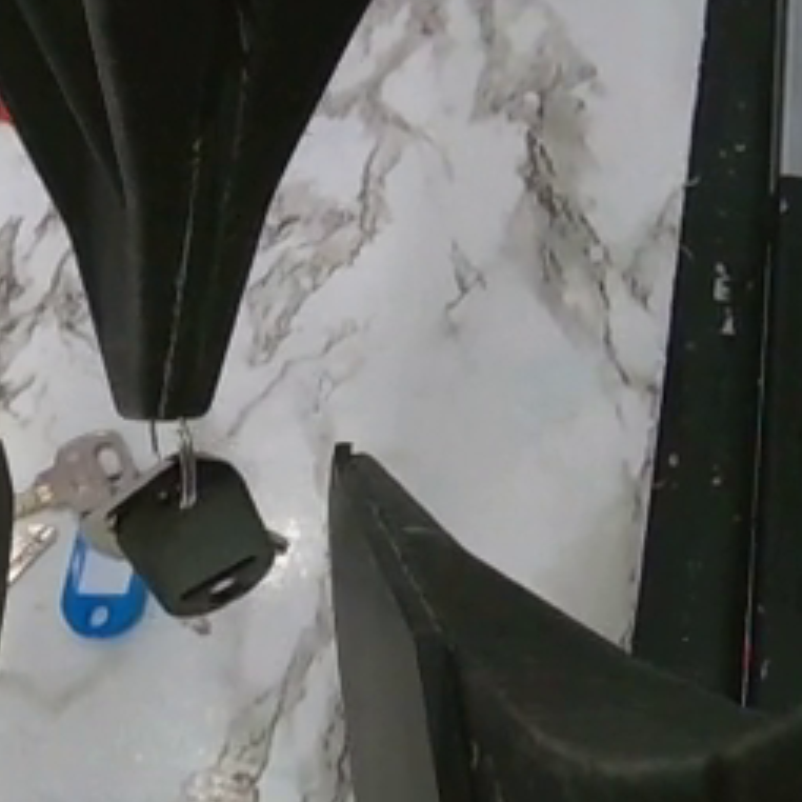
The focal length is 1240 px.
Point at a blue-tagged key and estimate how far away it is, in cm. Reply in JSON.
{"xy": [102, 601], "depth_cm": 32.8}
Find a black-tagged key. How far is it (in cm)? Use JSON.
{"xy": [206, 550], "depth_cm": 19.0}
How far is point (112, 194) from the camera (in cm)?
16.1
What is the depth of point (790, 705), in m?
0.297
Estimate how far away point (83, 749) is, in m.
0.309
